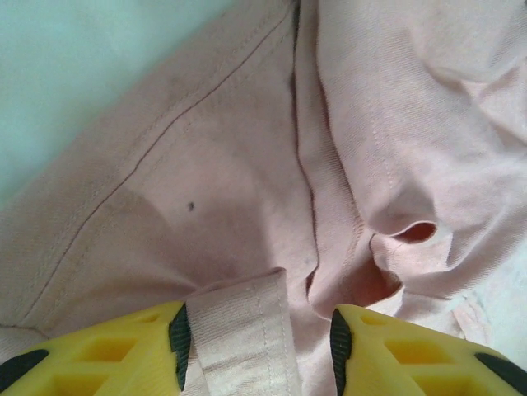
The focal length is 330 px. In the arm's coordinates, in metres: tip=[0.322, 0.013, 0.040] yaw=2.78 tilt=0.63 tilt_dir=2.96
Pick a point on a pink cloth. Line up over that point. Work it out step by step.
Pink cloth: pixel (341, 148)
Going straight down, the gripper lands at: (258, 317)
Offset right in the picture ≈ 0.045 m
Offset up in the picture ≈ 0.042 m
Picture right, in the arm's axes = (cos(yaw), sin(yaw)) = (cos(2.78), sin(2.78)) = (-0.935, 0.354)
Picture up, in the arm's axes = (-sin(yaw), cos(yaw)) = (-0.354, -0.935)
Move = offset right × picture right + offset up × picture up = 0.045 × (-0.935, 0.354) + 0.042 × (-0.354, -0.935) = (-0.057, -0.023) m
Goal = tip + move = (0.322, 0.013) + (-0.057, -0.023) = (0.265, -0.010) m
Length of the move = √((-0.057)² + (-0.023)²) = 0.061 m
Lined up already (within 0.02 m)? 0.061 ≥ 0.02, so no
